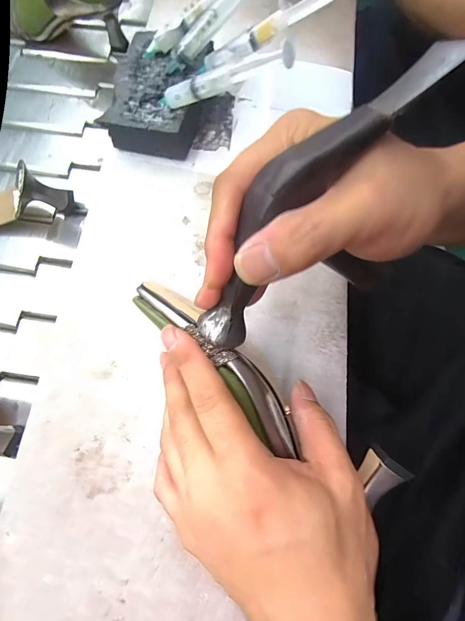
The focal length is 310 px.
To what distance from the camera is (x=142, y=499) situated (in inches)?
9.03

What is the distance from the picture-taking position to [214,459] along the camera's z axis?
0.149 metres

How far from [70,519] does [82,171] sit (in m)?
0.362

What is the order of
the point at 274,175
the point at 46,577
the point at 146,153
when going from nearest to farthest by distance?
the point at 274,175 < the point at 46,577 < the point at 146,153

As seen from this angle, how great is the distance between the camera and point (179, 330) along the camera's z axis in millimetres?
173

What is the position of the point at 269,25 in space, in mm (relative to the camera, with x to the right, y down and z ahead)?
(30, -230, 248)

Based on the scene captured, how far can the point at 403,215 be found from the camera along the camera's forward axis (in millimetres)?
132

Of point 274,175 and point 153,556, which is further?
point 153,556

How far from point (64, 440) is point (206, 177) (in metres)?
0.264

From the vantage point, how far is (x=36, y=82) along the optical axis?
422 mm

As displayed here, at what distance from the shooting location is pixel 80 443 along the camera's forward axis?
0.238m

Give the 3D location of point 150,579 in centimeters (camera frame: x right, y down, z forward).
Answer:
(-5.7, 18.7, 21.4)

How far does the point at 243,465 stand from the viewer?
138 mm

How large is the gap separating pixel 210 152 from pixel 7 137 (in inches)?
11.15

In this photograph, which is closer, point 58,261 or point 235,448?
point 235,448

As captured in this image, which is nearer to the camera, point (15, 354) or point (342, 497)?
point (342, 497)

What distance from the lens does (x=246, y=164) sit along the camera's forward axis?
0.142 meters

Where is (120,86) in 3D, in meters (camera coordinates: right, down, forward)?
(-0.108, -0.216, 0.296)

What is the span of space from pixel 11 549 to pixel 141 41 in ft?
1.522

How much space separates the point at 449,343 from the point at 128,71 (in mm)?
475

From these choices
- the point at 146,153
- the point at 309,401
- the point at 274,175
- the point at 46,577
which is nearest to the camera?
the point at 274,175

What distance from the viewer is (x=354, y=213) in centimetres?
12.4

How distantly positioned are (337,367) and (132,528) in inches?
7.83
